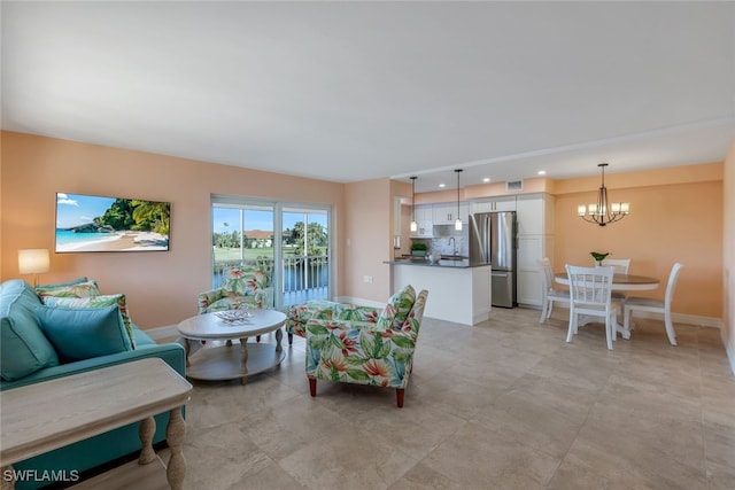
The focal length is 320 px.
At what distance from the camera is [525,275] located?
6281 mm

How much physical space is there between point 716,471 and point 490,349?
6.94ft

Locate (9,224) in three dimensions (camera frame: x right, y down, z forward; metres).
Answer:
(-3.77, -0.22, 3.36)

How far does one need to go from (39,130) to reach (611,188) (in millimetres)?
8101

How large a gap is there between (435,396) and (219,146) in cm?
373

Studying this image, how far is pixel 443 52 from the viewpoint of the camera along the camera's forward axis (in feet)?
6.64

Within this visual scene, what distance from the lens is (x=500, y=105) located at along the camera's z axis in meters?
2.81

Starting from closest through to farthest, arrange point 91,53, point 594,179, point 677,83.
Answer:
1. point 91,53
2. point 677,83
3. point 594,179

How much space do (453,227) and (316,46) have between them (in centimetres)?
643

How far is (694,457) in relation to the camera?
199 cm

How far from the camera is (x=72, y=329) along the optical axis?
71.3 inches

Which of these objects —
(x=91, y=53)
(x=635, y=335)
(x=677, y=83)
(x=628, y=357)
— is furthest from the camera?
(x=635, y=335)

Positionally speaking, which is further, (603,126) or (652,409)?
(603,126)

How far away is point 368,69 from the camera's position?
2.22 metres

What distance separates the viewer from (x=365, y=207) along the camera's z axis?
633cm

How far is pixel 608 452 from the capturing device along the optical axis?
2029 mm

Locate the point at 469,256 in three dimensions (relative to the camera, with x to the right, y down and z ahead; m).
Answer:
(2.26, 0.26, 7.07)

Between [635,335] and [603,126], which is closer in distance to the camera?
[603,126]

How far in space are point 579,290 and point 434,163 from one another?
272 centimetres

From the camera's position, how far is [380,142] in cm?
391

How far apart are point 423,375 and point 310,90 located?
2.80 m

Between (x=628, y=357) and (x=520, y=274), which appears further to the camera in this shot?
(x=520, y=274)

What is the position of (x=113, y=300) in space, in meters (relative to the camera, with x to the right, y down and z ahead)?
(-1.82, 0.39, 2.27)
